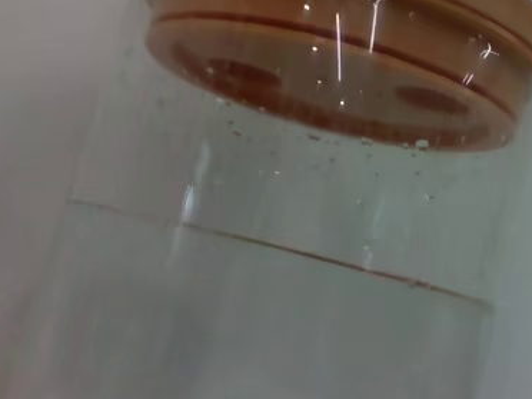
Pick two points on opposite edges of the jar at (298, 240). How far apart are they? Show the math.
True size: about 18.6 cm
Endpoints: (74, 185), (489, 287)
Apparent size = sqrt((489 - 74)^2 + (287 - 185)^2) = 427 px
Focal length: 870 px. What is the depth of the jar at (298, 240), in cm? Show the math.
Distance from the camera = focal length * true size / apparent size = 870 * 18.6 / 427 = 37.9 cm
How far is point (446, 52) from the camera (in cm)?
25.1
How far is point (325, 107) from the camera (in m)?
0.342
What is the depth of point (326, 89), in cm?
30.6
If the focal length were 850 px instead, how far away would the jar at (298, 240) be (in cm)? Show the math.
Distance from the camera = focal length * true size / apparent size = 850 * 18.6 / 427 = 37.0 cm
